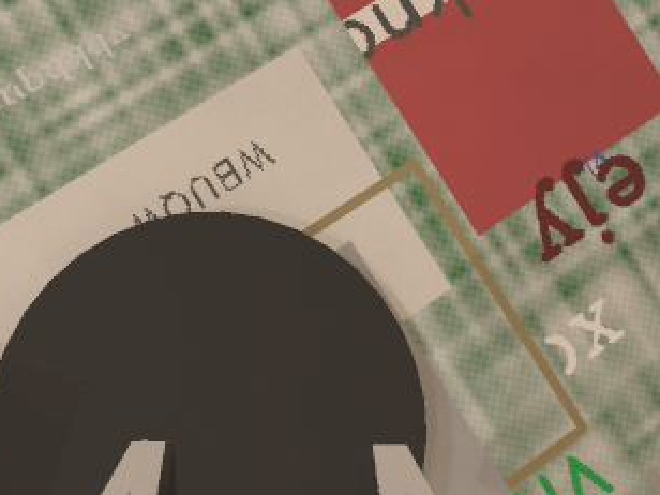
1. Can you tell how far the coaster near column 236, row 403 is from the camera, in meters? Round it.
About 0.20 m.
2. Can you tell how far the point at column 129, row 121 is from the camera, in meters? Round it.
About 0.20 m.
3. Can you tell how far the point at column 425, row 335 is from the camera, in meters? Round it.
About 0.21 m.
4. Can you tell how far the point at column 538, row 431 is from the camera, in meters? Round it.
About 0.22 m.
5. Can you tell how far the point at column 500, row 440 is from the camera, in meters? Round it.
About 0.21 m.
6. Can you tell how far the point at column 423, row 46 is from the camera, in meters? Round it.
About 0.22 m.
